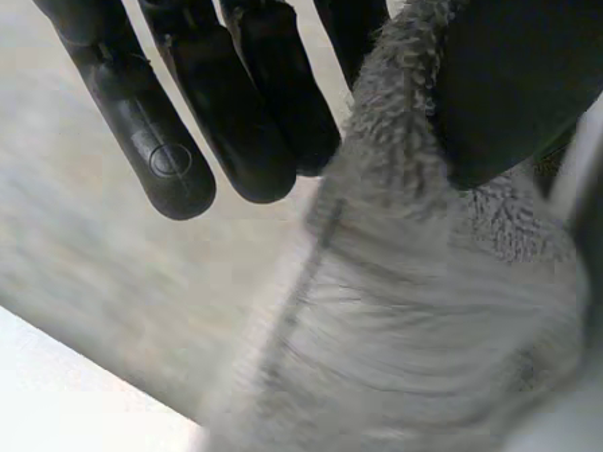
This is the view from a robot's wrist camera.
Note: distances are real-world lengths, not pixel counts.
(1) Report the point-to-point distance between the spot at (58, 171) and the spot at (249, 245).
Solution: 8.9 inches
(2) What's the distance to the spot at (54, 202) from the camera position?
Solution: 23.3 inches
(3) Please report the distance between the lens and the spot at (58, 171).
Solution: 23.1 inches
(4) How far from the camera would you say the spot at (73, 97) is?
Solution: 22.8 inches
